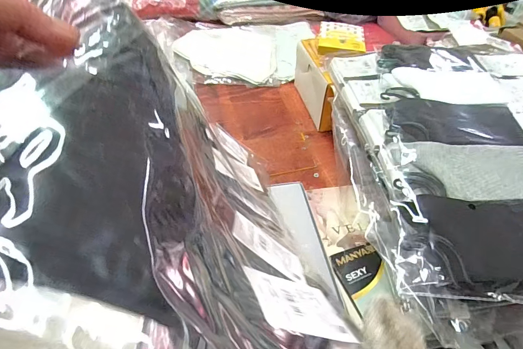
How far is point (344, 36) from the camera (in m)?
0.71
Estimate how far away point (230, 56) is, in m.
0.94
